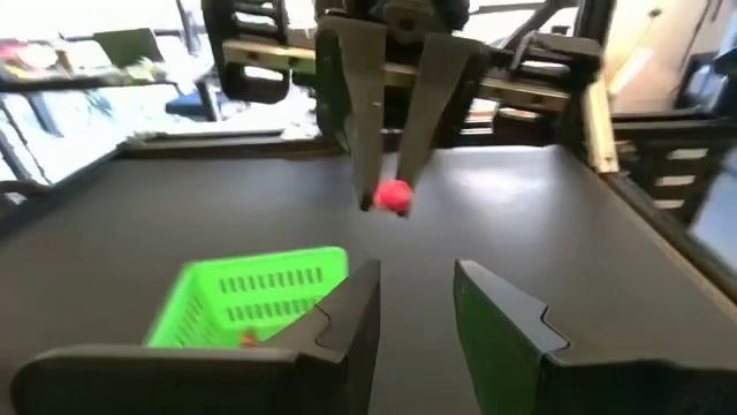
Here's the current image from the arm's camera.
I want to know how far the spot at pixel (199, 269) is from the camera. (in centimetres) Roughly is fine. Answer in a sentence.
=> Looking through the camera, the spot at pixel (199, 269) is about 26 cm away.
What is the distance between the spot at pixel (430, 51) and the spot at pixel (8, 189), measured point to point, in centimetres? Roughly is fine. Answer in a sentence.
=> The real-world distance between the spot at pixel (430, 51) and the spot at pixel (8, 189) is approximately 60 cm.
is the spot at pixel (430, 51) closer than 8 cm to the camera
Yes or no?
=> no
